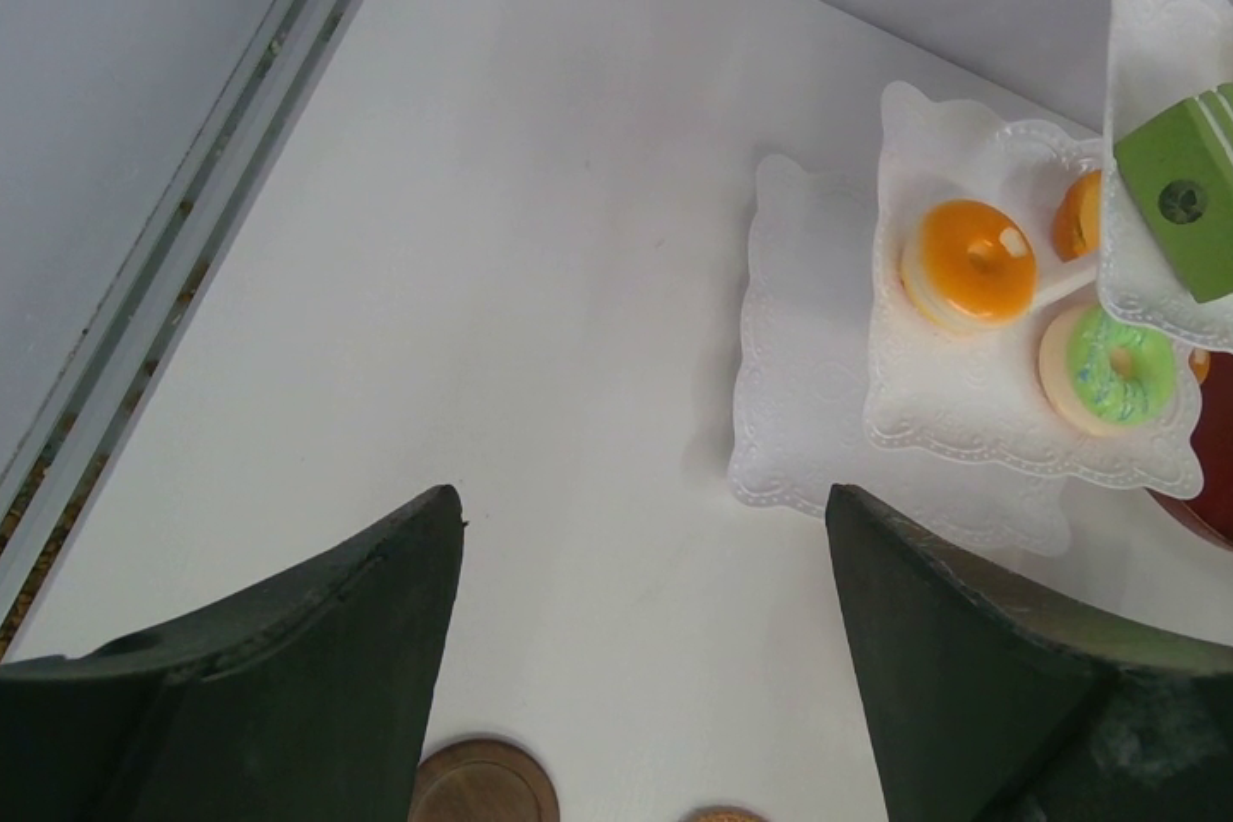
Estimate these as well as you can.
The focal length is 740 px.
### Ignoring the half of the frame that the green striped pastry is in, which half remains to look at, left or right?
left

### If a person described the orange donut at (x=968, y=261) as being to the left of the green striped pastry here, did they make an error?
no

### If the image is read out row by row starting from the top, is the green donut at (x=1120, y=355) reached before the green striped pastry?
no

